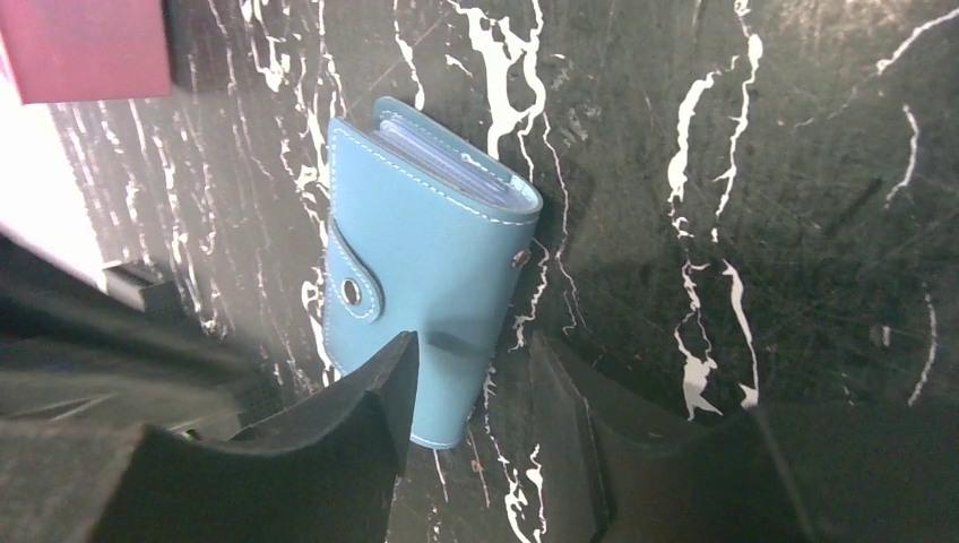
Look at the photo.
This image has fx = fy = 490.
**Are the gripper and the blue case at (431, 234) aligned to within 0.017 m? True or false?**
false

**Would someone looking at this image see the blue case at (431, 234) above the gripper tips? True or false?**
true

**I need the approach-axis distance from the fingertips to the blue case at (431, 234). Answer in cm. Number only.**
1.7

